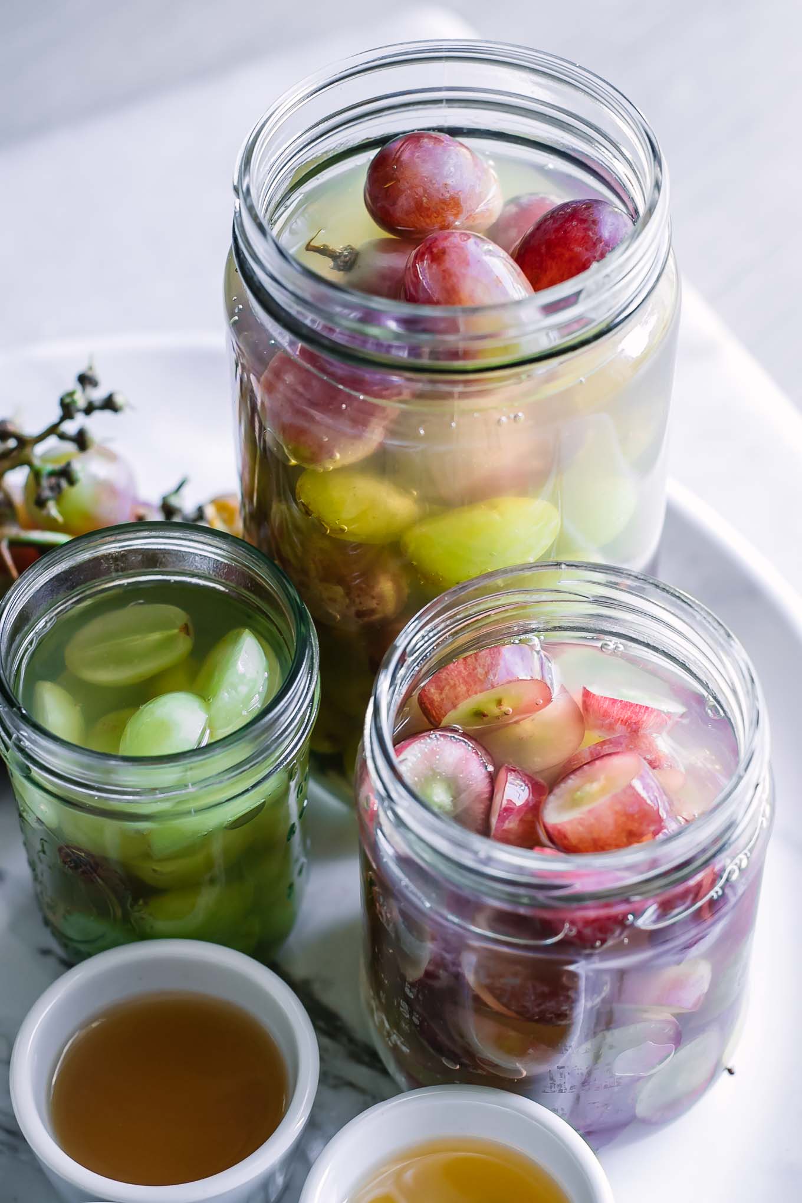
- Tell me how far into the scene the green grape near column 481, row 538 sits, measured from the camera. Use mm.
- 425 mm
- Nearer to camera: the halved grape near column 130, row 644, or the spot at column 684, row 507?
- the halved grape near column 130, row 644
- Please tell me the depth of the red grape near column 325, row 409 as seen from the camera. Use mm.
- 421 mm
- Find the depth of the glass jar near column 441, row 366. Use mm.
- 403 mm
- which one closer to camera, the spot at column 716, row 456 or the spot at column 346, row 739?
- the spot at column 346, row 739
- how far the halved grape near column 130, row 644 from the green grape near column 481, row 538
Use mm.
- 80 mm
- the depth at the spot at column 301, row 540 in mm?
- 445 mm
